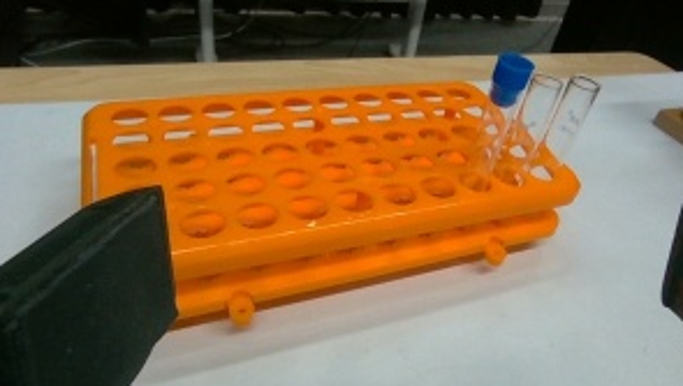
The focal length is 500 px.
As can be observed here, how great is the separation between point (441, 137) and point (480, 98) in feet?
0.203

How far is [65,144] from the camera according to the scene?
12.64 inches

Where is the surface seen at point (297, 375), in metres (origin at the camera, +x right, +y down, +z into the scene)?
(-0.018, 0.077, 0.215)

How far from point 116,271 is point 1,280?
0.015 meters

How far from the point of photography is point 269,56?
74.04 inches

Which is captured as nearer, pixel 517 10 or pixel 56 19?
pixel 56 19

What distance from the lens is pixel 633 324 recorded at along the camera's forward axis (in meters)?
0.256

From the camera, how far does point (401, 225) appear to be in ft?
0.767

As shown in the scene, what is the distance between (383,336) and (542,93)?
138 millimetres

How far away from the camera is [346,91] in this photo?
0.317 m

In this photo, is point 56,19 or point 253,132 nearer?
point 253,132

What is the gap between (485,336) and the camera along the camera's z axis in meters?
0.240

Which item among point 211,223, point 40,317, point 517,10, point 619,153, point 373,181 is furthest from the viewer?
point 517,10

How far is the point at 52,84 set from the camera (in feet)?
1.338

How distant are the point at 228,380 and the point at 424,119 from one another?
0.183m

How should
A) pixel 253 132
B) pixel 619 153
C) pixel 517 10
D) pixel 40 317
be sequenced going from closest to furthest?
pixel 40 317 < pixel 253 132 < pixel 619 153 < pixel 517 10

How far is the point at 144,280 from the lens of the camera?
0.082m

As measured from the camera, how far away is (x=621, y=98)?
482 millimetres

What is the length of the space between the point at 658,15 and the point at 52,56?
1805mm

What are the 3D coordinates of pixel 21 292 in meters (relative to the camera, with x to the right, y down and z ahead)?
(-0.037, 0.011, 0.060)

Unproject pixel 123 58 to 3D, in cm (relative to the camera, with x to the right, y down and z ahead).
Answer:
(-74.0, -45.9, 175.4)

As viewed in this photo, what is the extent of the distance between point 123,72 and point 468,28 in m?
2.254
